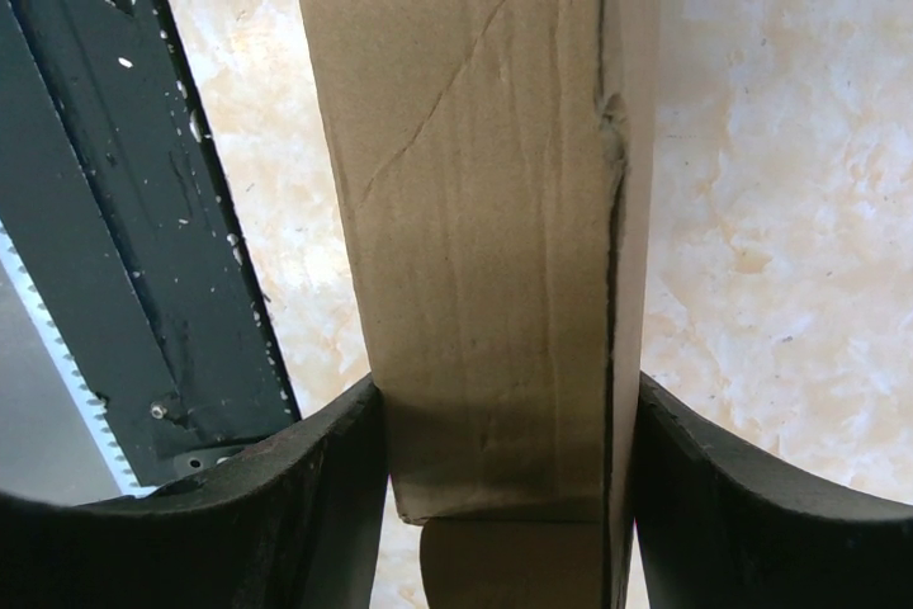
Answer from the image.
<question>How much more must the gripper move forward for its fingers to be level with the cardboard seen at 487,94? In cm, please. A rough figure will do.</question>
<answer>1 centimetre.</answer>
